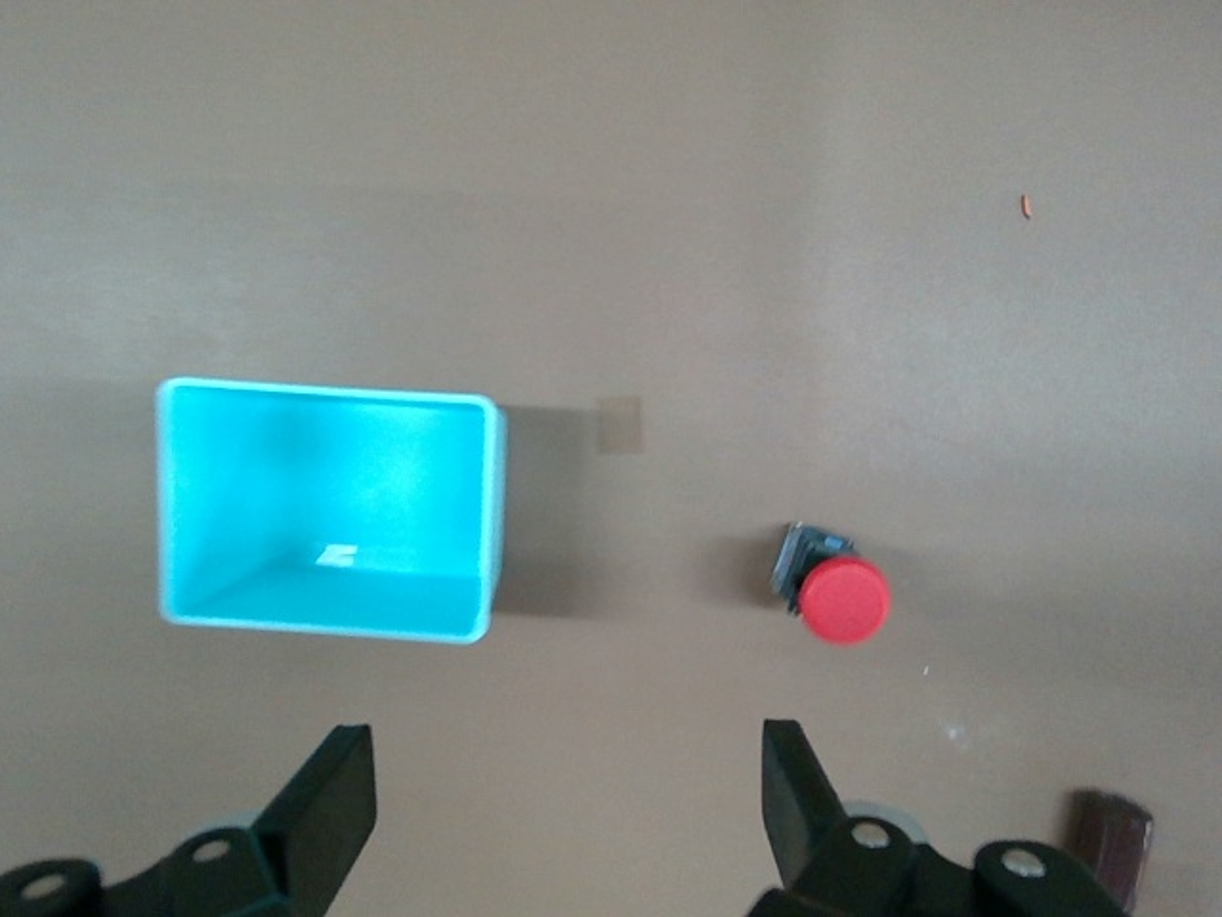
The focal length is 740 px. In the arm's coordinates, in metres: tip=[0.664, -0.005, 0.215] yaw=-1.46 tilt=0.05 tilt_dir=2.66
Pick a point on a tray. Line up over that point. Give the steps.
Tray: at (331, 509)
Going straight down, the gripper lands at: (609, 530)
Error right in the image ≈ -0.146 m
Error up in the image ≈ 0.014 m
Image right, in the arm's axes = (cos(yaw), sin(yaw)) = (cos(-1.46), sin(-1.46)) = (0.111, -0.994)
Image up, in the arm's axes = (-sin(yaw), cos(yaw)) = (0.994, 0.111)
Move = error right × image right + error up × image up = -0.146 × (0.111, -0.994) + 0.014 × (0.994, 0.111) = (-0.002, 0.147) m
New position = tip + move = (0.664, -0.005) + (-0.002, 0.147) = (0.662, 0.142) m
Distance to move = √((-0.002)² + 0.147²) = 0.147 m
Lined up already (within 0.02 m)? 0.147 ≥ 0.02, so no
